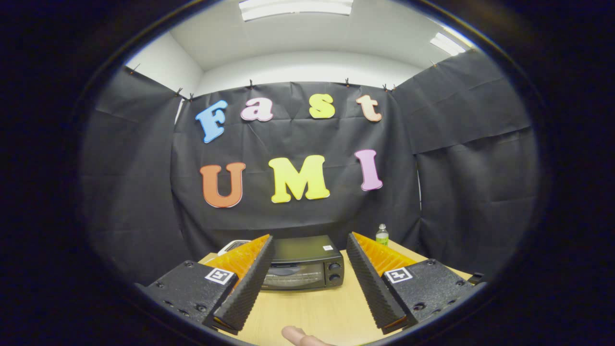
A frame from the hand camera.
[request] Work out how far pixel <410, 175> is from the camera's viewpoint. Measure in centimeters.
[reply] 104.3cm
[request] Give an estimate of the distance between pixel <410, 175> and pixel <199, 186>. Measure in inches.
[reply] 59.5in
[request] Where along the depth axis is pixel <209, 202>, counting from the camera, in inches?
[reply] 32.7in
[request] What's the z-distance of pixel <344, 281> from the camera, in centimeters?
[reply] 47.3cm
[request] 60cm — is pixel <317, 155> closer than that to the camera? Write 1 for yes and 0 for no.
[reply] 0
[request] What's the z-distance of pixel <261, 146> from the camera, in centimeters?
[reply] 100.0cm
